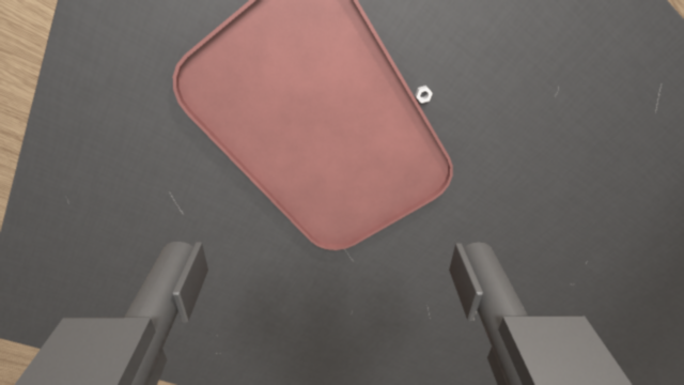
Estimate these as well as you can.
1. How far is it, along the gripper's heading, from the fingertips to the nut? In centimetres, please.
24.3 cm.
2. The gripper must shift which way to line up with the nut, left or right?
Right.
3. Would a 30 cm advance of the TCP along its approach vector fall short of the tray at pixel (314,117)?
No.
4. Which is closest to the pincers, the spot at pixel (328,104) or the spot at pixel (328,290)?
The spot at pixel (328,104).
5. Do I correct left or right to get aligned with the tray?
Left.
